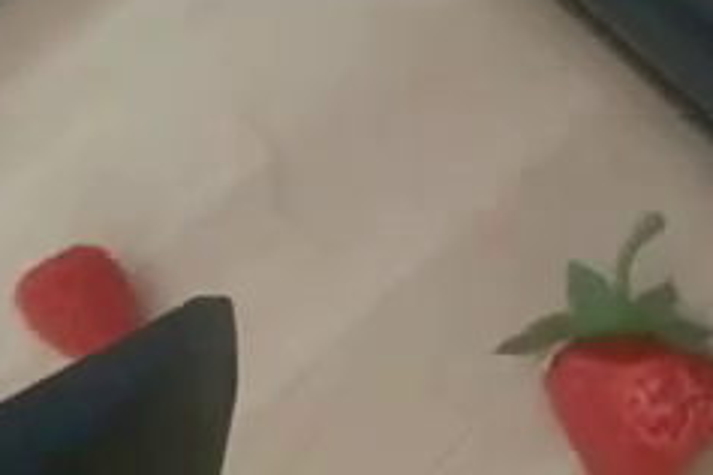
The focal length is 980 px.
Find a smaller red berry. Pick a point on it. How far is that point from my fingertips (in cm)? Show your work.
Where the fingertips would meet: at (570, 345), depth ≈ 10.9 cm
Smaller red berry: at (76, 296), depth ≈ 22.2 cm
Ahead = object depth - fingertip depth = 22.2 - 10.9 = 11.3 cm
Right of the fingertips ≈ -10.2 cm
Down from the fingertips ≈ 0.8 cm
Straight-line distance = √(ahead² + right² + down²) = √(11.3² + (-10.2)² + 0.8²) = 15.2 cm
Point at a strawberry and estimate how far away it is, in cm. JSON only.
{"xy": [633, 398], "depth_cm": 17.8}
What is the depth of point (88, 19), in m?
0.271
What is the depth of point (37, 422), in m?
0.071
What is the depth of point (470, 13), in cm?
24.3
